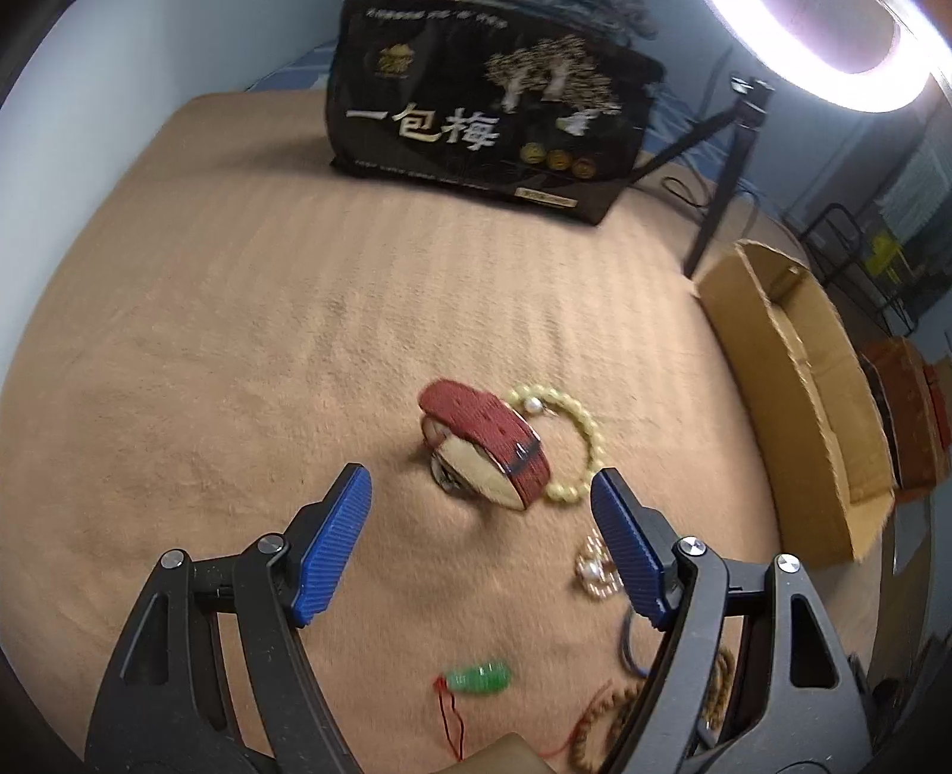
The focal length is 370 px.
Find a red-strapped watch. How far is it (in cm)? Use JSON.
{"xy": [474, 433], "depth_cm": 12.7}
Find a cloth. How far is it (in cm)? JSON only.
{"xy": [246, 326], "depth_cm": 17.8}
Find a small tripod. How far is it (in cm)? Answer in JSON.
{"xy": [742, 119], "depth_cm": 19.1}
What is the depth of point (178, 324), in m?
0.167
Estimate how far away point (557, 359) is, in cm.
21.0
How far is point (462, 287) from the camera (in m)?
0.219
